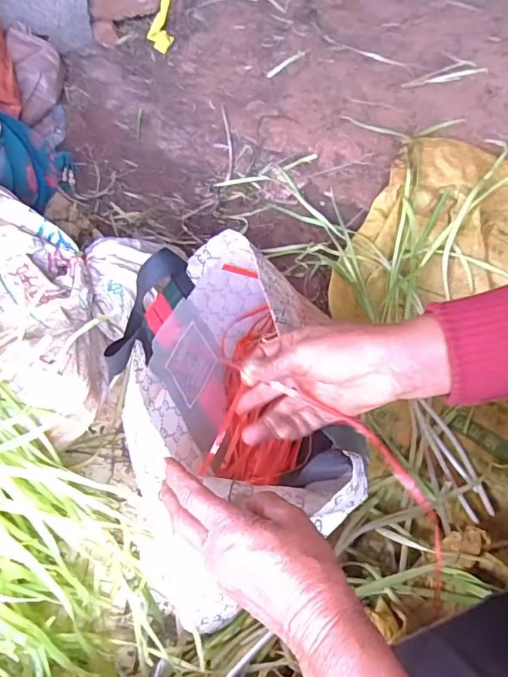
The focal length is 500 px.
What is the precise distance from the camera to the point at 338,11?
106.0cm

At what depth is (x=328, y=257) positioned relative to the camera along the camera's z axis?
29.21 inches

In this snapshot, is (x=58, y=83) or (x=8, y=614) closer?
(x=8, y=614)

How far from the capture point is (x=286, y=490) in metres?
0.370

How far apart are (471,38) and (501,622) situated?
1031 millimetres

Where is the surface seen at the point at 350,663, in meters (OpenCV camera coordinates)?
(0.046, 0.156, 0.236)

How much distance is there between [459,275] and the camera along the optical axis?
2.315 ft

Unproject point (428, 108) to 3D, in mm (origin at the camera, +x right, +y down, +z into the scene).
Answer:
(288, -382, 882)

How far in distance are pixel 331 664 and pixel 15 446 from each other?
1.031 feet

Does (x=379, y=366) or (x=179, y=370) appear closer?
(x=379, y=366)

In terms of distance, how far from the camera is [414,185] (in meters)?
0.739

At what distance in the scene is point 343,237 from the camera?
0.753 m

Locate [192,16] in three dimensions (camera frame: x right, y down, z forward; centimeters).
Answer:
(-13.1, -66.6, 105.9)

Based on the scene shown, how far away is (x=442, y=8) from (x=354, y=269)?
2.258 feet

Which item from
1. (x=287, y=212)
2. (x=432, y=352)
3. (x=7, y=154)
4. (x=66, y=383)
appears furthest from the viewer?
(x=287, y=212)

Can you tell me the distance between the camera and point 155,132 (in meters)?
0.892

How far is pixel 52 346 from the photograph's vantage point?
471 mm

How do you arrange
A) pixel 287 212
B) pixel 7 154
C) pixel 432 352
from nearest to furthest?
pixel 432 352 → pixel 7 154 → pixel 287 212

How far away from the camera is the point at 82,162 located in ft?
2.837

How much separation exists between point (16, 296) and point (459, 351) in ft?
1.379

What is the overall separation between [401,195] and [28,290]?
521 millimetres

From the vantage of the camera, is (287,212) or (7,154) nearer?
(7,154)

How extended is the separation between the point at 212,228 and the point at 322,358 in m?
0.507
